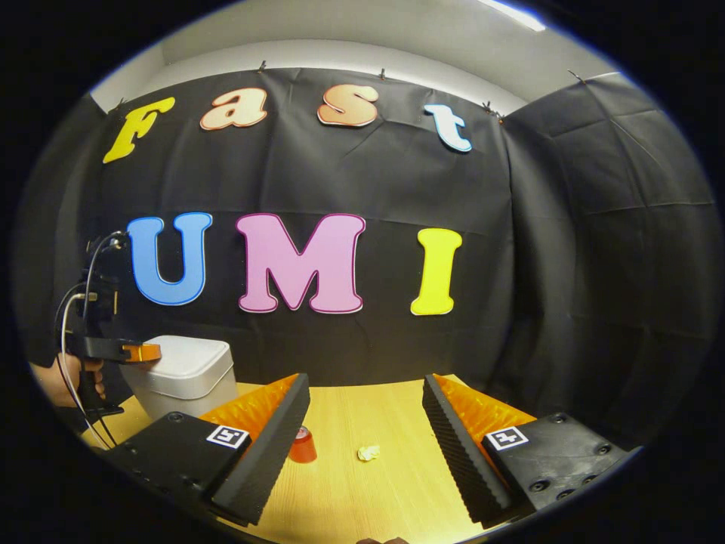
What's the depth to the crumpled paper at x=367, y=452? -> 15.2 inches
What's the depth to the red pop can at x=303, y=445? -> 12.8 inches
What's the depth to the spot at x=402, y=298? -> 27.5 inches
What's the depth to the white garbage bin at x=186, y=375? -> 10.0 inches
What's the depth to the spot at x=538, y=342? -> 25.6 inches
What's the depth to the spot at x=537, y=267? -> 28.0 inches
